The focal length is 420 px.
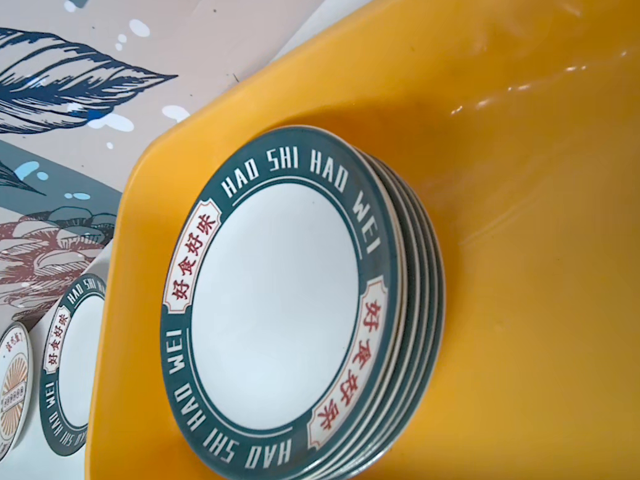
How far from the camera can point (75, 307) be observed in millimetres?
454

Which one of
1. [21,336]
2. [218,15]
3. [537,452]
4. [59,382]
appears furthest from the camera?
[21,336]

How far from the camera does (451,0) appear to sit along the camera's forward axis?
185 millimetres

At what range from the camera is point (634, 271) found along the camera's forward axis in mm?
172

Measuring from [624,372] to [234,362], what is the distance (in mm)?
174

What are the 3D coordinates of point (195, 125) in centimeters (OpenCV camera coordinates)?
(-8.0, -6.7, 26.5)

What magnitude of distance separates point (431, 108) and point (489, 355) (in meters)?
0.122

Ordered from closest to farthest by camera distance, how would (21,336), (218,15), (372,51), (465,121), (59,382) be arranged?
(372,51)
(465,121)
(218,15)
(59,382)
(21,336)

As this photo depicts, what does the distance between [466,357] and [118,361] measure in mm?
226

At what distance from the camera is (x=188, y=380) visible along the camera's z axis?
245mm

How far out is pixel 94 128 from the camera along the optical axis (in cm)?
37.3

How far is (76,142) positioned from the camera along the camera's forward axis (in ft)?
1.244

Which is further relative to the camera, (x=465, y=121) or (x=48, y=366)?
(x=48, y=366)

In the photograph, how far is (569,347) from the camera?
0.177m

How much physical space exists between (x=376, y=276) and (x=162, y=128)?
0.974ft

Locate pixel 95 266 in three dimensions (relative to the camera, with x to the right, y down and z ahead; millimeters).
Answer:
(-265, 29, 462)

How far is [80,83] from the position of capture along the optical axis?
0.340 m

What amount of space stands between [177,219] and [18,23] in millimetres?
172

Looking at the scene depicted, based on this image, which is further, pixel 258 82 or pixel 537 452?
pixel 258 82

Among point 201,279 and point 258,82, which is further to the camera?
point 201,279

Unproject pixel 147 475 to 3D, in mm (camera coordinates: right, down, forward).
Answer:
(-119, 153, 262)

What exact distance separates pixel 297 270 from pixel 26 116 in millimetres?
301

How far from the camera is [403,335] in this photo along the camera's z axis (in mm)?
174
